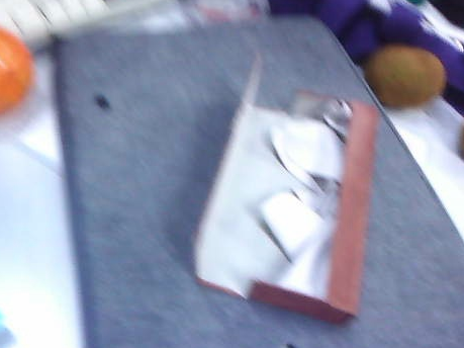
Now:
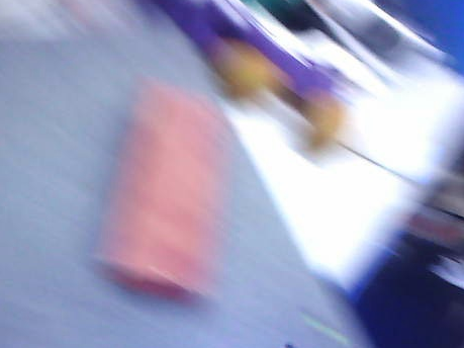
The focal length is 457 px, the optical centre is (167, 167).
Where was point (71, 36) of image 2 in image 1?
[193, 27]
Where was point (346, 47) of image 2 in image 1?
out of view
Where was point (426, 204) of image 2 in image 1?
out of view
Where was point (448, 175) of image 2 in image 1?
out of view
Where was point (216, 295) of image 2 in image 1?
[366, 318]
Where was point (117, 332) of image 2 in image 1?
out of view
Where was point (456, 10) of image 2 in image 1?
out of view
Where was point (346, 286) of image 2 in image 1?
out of view
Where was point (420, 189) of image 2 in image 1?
out of view
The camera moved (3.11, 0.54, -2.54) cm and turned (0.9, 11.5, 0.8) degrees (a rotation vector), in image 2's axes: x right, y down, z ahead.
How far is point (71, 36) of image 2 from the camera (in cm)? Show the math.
In image 1: (193, 27)
Lens distortion: small
With the camera's turn undone = (193, 27) rotated by (-0.9, -11.5, -0.8) degrees = (99, 34)
Disparity in x = 99 − 71 = 28 px
Pixels from centre = 99 − 167 = -68 px
Depth = (focal length × move right − pixels from centre × move ahead) ÷ disparity = (457 × 3.11 − (-68) × (-2.54)) ÷ 28 = (1421.27 − 172.72) ÷ 28 = 1248.55 ÷ 28 = 44.6 cm
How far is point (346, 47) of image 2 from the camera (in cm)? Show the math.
In image 1: out of view, so can't triangulate
Estimated depth ≈ 57.7 cm
